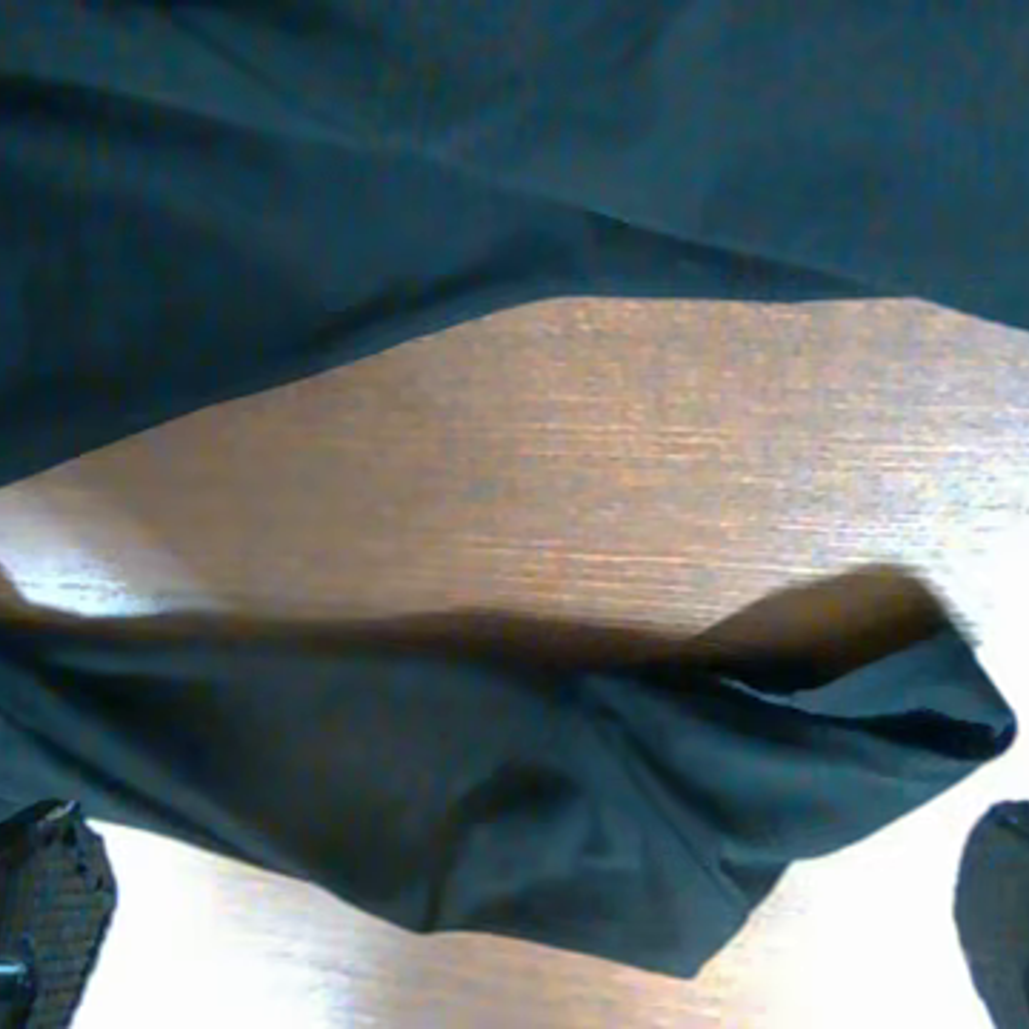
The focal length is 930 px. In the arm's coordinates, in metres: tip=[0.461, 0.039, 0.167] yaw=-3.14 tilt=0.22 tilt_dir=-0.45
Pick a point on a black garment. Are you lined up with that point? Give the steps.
Black garment: at (18, 224)
Where the gripper would land: (659, 438)
Gap right in the image ≈ -0.190 m
Gap up in the image ≈ 0.055 m
Image right, in the arm's axes = (cos(yaw), sin(yaw)) = (cos(-3.14), sin(-3.14)) = (-1.000, -0.002)
Image up, in the arm's axes = (-sin(yaw), cos(yaw)) = (0.002, -1.000)
Move = gap right * image right + gap up * image up = -0.190 * (-1.000, -0.002) + 0.055 * (0.002, -1.000) = (0.190, -0.055) m
Target = tip + move = (0.461, 0.039) + (0.190, -0.055) = (0.651, -0.016) m
Distance to move = sqrt(0.190^2 + (-0.055)^2) = 0.198 m
Lined up (within 0.02 m)? 0.198 >= 0.02, so no
